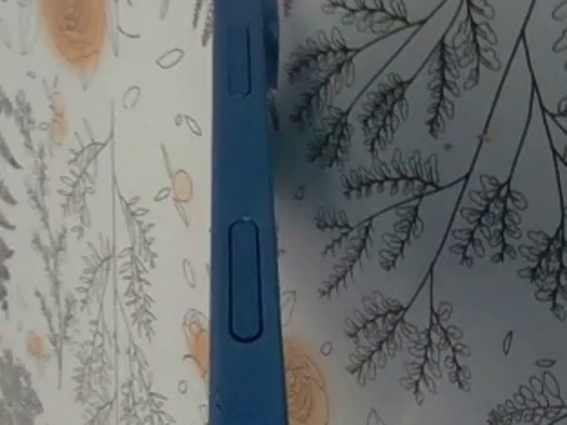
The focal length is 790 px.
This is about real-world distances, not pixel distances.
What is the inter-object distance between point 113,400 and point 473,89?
0.192 meters

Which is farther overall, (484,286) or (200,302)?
(200,302)

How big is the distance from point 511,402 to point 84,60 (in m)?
0.171

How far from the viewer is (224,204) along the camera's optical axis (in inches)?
4.10

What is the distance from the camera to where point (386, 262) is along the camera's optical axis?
0.555ft

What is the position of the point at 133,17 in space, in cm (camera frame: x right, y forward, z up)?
(-4.3, 22.8, 5.5)

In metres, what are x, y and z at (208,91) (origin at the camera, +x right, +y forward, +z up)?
(-0.020, 0.206, 0.031)

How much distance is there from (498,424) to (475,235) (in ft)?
0.123

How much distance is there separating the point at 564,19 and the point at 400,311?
0.219 ft

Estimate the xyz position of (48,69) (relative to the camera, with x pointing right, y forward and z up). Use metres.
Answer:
(-0.082, 0.274, 0.049)

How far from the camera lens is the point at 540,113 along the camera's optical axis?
0.450 feet

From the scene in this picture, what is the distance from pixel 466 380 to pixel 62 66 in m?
0.176

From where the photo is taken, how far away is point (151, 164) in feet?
0.767

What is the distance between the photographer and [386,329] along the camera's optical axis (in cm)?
17.2

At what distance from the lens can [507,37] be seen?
14.0cm

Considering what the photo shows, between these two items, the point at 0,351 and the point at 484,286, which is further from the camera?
the point at 0,351

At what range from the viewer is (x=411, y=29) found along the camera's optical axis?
0.155 metres

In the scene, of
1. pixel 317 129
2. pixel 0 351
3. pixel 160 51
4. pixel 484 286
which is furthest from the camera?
pixel 0 351

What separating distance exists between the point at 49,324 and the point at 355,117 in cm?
19.4

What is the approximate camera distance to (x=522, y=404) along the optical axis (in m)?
0.149

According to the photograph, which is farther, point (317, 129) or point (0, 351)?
point (0, 351)

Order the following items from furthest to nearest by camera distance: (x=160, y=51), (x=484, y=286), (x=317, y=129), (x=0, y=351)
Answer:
(x=0, y=351) > (x=160, y=51) > (x=317, y=129) > (x=484, y=286)

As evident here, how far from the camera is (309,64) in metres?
0.177
